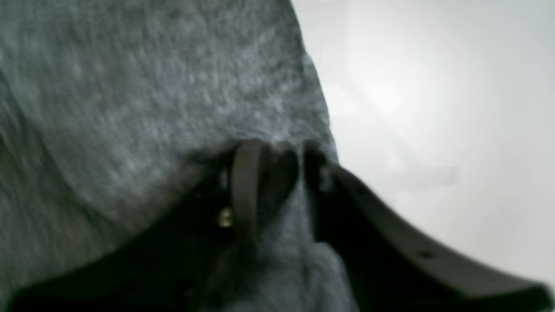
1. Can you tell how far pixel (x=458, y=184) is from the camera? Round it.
Depth: 0.12 meters.
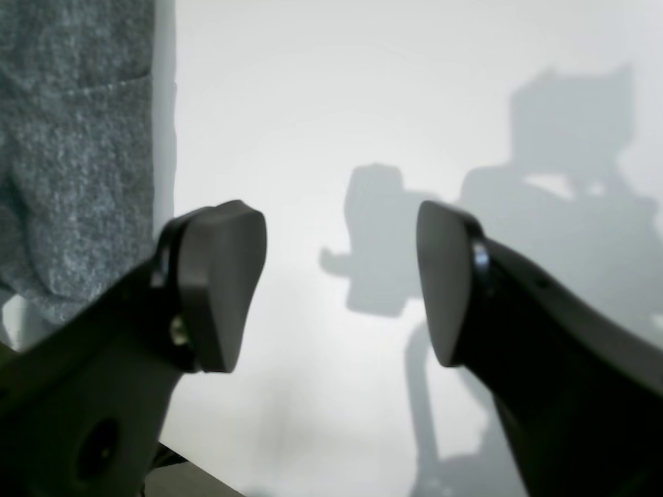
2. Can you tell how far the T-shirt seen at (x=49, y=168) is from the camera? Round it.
Depth: 0.23 meters.
